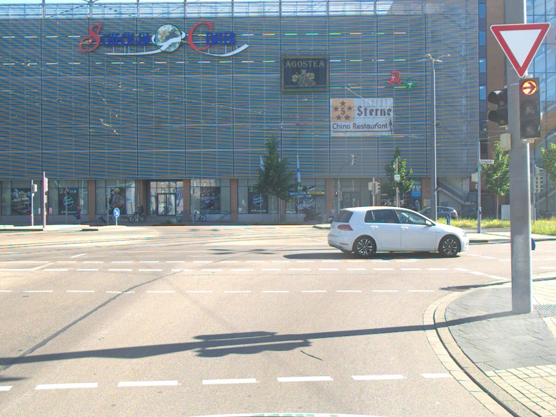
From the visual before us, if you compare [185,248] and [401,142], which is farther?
[401,142]

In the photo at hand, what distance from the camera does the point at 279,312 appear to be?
8191 millimetres

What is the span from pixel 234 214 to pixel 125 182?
1271 centimetres

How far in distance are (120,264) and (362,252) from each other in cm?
684

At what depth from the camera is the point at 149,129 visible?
62.8 meters

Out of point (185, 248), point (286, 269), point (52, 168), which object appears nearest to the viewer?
point (286, 269)

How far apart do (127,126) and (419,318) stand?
58.5 metres

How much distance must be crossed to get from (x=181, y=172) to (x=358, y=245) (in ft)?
159

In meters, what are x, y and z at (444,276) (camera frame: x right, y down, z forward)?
(3.66, 1.42, 12.44)

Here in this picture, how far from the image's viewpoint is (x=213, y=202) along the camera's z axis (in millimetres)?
63077

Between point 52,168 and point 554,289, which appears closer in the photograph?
point 554,289

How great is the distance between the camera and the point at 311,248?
62.6 feet

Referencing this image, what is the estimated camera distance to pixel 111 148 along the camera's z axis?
62364 mm

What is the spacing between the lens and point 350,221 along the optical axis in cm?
1630

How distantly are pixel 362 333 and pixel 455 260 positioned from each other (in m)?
9.41

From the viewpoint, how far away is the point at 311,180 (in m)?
63.3

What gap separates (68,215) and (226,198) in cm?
1796

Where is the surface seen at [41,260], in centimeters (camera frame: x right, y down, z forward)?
(-624, 131, 1467)

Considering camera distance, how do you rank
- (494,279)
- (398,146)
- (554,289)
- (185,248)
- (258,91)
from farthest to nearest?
(258,91) → (398,146) → (185,248) → (494,279) → (554,289)

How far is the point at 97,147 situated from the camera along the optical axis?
6238 cm

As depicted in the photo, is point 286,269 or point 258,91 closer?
point 286,269

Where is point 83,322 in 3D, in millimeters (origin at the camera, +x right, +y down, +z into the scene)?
(-2491, 1393, 7149)

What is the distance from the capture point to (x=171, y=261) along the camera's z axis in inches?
577
